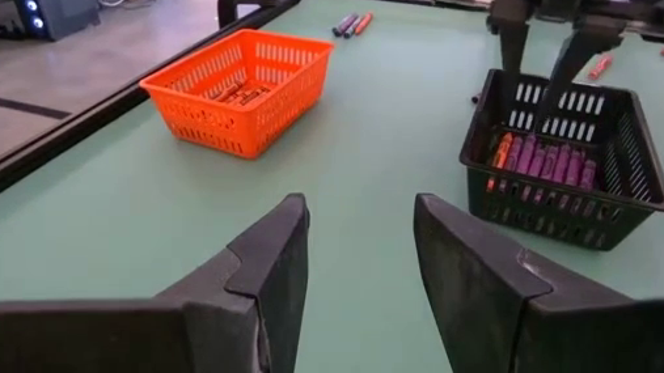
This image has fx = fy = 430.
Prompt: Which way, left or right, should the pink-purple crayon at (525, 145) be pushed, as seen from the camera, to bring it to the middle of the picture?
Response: Left.

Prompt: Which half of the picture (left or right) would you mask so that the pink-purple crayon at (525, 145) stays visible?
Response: Left.

